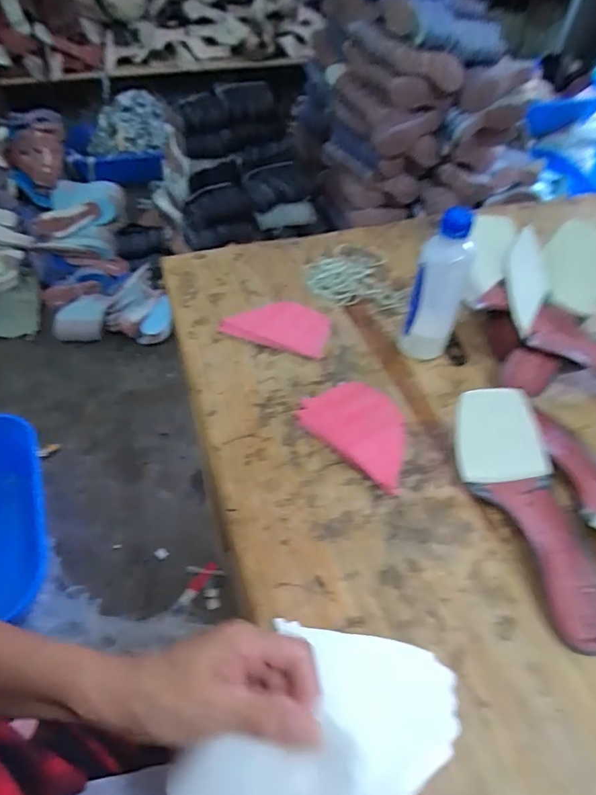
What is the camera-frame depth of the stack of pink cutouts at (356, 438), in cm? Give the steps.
Opposite edges: (302, 401), (400, 478)
Physical size across the view: about 14.0 cm
Size in the image = sqrt((400 - 302)^2 + (478 - 401)^2) = 125 px
Focal length: about 460 px
Depth = focal length * physical size / size in the image = 460 * 14.0 / 125 = 51.5 cm
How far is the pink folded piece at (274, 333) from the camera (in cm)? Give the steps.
Opposite edges: (223, 318), (326, 346)
Physical size across the view: about 14.3 cm
Size in the image = sqrt((326 - 223)^2 + (346 - 318)^2) = 107 px
Depth = focal length * physical size / size in the image = 460 * 14.3 / 107 = 61.5 cm
